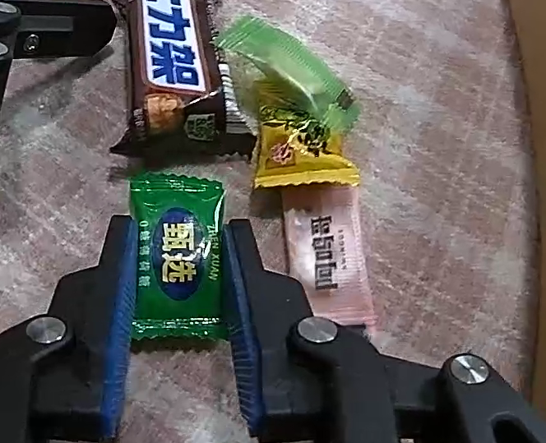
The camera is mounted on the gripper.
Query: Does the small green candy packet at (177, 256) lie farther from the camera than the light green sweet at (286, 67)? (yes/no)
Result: No
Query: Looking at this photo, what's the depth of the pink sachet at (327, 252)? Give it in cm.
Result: 13.3 cm
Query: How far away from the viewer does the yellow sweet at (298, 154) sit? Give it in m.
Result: 0.135 m
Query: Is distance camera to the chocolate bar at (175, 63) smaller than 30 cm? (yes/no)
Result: Yes
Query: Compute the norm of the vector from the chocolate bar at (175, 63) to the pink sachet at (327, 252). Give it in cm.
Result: 6.6 cm
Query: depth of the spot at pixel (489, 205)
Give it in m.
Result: 0.149 m
